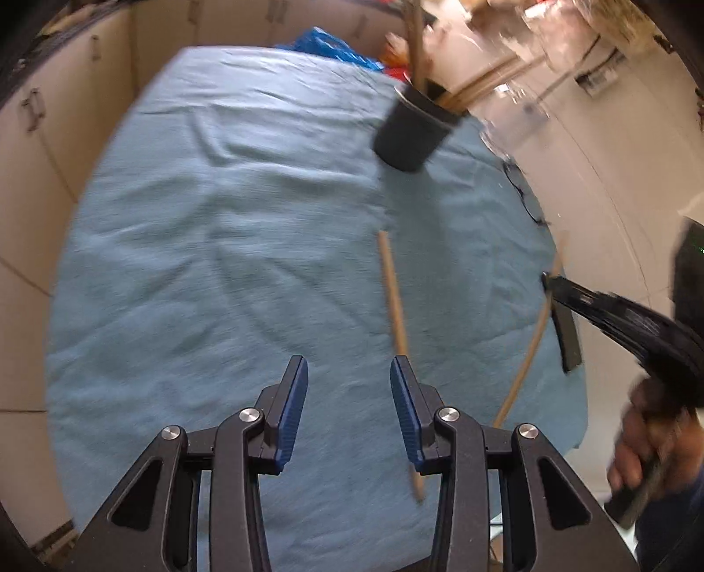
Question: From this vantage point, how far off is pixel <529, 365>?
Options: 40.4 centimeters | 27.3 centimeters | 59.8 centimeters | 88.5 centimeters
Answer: 27.3 centimeters

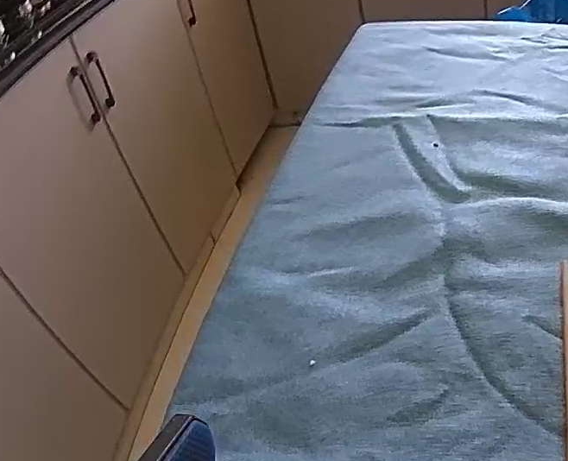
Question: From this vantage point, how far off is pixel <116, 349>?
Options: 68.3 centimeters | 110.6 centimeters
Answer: 110.6 centimeters

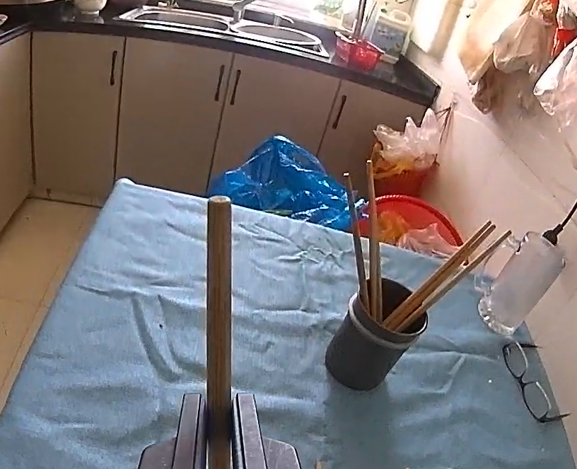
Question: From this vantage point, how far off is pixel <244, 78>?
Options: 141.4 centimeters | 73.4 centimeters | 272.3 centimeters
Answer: 141.4 centimeters

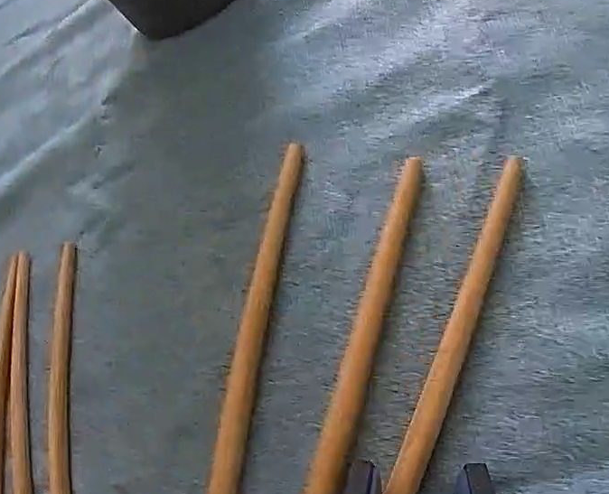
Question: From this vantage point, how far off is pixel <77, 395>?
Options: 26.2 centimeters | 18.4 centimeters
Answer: 18.4 centimeters

